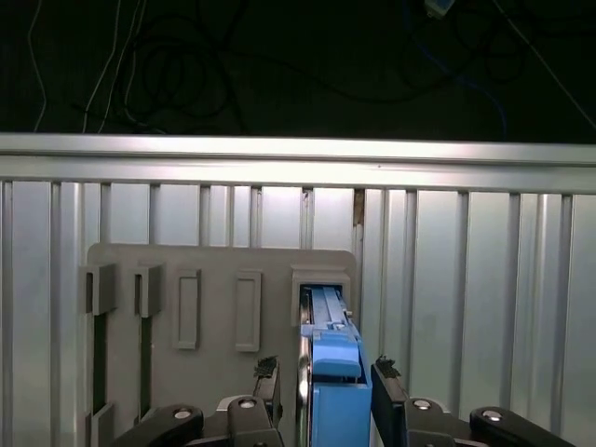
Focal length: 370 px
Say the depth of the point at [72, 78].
114.7 cm.
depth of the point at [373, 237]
28.5 cm.
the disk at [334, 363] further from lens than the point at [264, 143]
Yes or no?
No.
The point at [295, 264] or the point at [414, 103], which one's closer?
The point at [295, 264].
